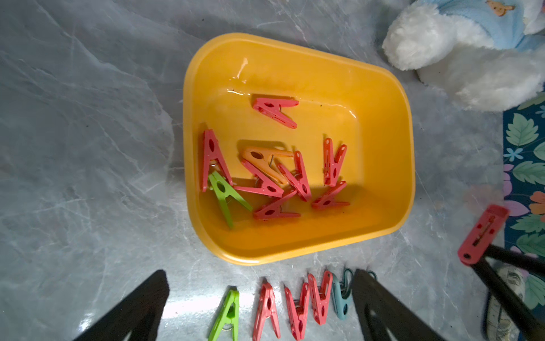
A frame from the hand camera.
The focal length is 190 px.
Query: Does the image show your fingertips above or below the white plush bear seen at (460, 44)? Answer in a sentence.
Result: The fingertips appear below the white plush bear seen at (460, 44) in the image.
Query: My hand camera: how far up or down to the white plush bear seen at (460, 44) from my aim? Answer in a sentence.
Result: Seen from the wrist camera, the white plush bear seen at (460, 44) sits off the gripper axis vertically, at 116 millimetres up.
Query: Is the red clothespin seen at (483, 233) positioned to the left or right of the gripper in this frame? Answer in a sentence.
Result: From the hand's current position, the red clothespin seen at (483, 233) is to the right.
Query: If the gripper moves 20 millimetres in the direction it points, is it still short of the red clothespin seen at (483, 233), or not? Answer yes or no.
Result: Yes.
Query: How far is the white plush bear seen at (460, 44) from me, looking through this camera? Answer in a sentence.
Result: The camera depth at the white plush bear seen at (460, 44) is 272 millimetres.
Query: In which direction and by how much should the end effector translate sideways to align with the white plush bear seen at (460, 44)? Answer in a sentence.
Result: Measured sideways from the fingers, the position of the white plush bear seen at (460, 44) is 281 millimetres to the right.
